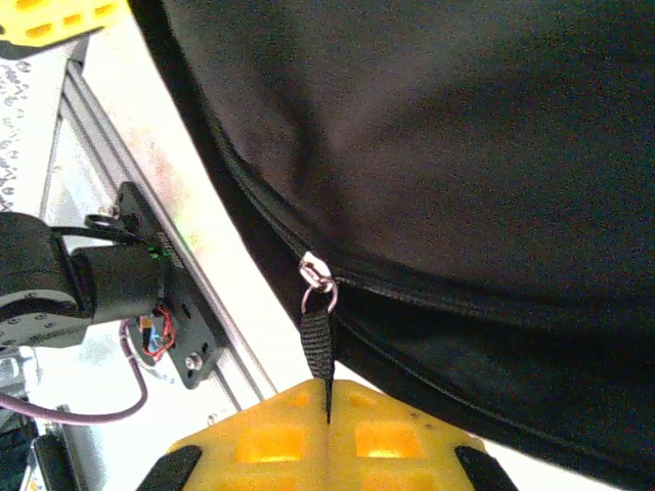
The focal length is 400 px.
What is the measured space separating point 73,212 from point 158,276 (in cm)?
25.8

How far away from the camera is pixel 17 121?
1.601 feet

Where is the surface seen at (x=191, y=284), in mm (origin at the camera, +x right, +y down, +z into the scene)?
(-108, 28, 320)

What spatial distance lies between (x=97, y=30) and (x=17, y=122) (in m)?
0.45

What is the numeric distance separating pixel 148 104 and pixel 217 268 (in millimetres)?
169

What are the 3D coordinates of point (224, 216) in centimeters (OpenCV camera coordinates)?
(-7.5, -2.4, 29.2)

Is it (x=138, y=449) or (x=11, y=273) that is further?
(x=138, y=449)

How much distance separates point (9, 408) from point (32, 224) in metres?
0.12

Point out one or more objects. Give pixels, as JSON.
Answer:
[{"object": "short pull strap", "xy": [315, 349]}, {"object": "silver slider", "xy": [315, 274]}]

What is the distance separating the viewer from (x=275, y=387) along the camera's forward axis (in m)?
0.27

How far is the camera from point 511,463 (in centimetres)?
17.0

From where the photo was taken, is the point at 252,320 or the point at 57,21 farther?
the point at 252,320

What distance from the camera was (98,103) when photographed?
0.42m

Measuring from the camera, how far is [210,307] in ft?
1.02

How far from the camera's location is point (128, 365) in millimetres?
425

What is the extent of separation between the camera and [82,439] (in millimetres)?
543

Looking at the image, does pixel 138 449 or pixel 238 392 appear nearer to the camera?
pixel 238 392

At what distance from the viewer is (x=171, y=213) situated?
13.42 inches
